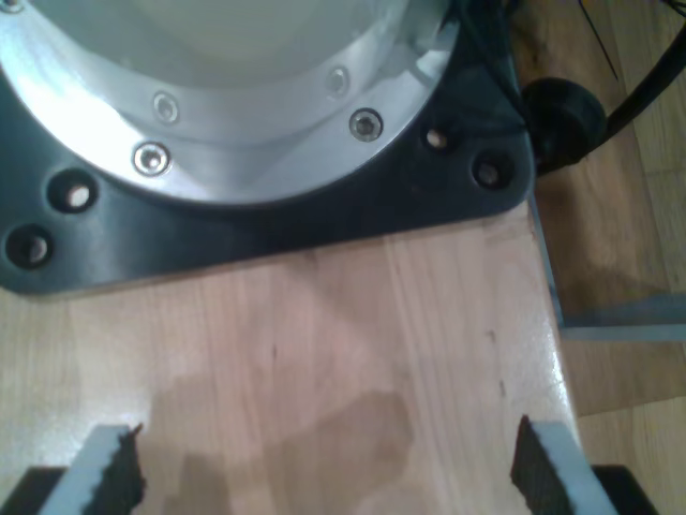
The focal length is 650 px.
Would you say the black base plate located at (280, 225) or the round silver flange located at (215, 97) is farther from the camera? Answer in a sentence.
That would be the black base plate.

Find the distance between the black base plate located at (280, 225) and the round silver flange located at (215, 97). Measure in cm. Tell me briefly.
Best guess: 5.6cm.

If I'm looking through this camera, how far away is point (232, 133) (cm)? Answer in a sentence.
Point (232, 133) sits about 12.3cm away.

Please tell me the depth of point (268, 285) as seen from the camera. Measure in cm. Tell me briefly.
17.8cm from the camera.

